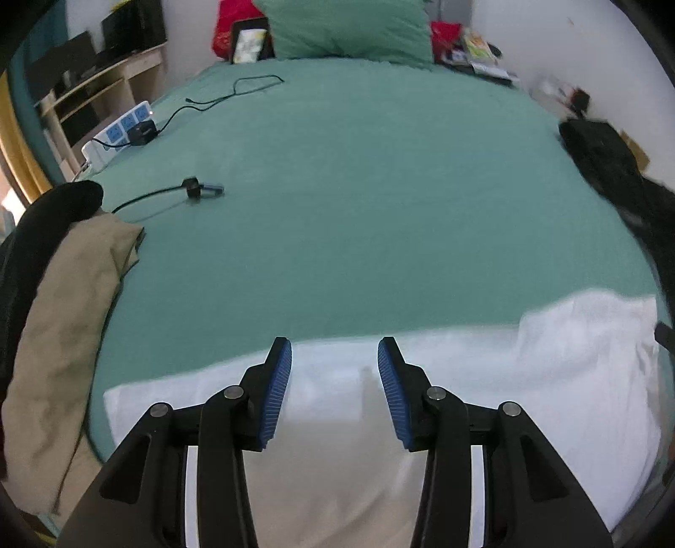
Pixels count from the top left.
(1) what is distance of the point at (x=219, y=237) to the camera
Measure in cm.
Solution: Roughly 22.1 cm.
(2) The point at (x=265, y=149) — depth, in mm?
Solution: Roughly 308 mm.
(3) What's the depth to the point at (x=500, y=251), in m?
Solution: Roughly 0.212 m.
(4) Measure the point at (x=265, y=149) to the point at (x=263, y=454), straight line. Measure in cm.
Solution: Roughly 33.3 cm.
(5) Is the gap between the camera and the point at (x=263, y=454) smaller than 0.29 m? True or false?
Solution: True.
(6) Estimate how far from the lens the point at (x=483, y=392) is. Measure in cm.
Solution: Roughly 14.1 cm.
